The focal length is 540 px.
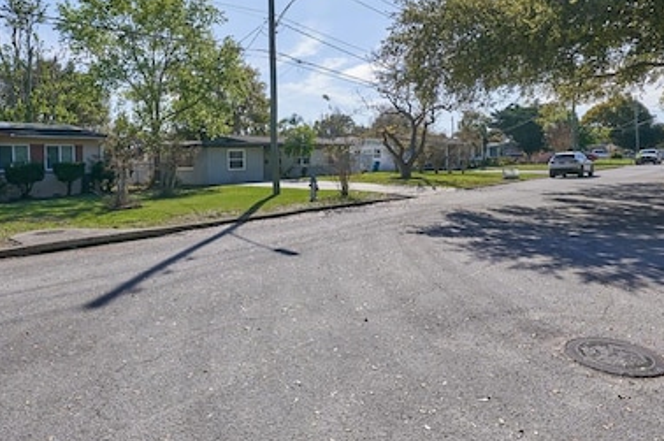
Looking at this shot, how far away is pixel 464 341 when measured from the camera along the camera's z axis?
4886 millimetres

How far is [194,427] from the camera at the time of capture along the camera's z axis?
3416 mm

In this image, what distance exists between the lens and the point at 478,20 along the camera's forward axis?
53.3 ft

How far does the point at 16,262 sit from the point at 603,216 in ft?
43.2

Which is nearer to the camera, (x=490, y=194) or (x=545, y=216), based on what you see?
(x=545, y=216)

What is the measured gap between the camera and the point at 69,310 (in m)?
5.93

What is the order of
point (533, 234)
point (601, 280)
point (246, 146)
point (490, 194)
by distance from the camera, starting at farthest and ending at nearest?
point (246, 146) → point (490, 194) → point (533, 234) → point (601, 280)

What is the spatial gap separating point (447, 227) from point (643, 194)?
39.5 ft

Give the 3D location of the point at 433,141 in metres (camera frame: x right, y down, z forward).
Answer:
(8.36, -6.74, 45.26)

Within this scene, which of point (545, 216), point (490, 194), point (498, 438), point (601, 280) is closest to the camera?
point (498, 438)

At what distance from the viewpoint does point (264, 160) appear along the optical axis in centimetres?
3392

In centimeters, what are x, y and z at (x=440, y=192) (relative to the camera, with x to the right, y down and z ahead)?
(467, -131, 2392)

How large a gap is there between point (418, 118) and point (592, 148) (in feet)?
166

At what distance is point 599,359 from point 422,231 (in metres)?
7.41

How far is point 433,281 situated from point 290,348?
290cm

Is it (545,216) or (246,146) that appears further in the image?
(246,146)

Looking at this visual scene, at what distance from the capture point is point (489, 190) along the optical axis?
24782 mm

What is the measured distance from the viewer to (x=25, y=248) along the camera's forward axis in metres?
9.79

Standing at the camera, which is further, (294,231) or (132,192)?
(132,192)

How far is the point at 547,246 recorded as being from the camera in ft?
32.3

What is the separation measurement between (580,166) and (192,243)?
29315 mm

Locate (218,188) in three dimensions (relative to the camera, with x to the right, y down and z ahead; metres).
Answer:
(-5.22, -1.51, 24.57)

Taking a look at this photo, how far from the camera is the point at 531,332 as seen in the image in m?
5.13
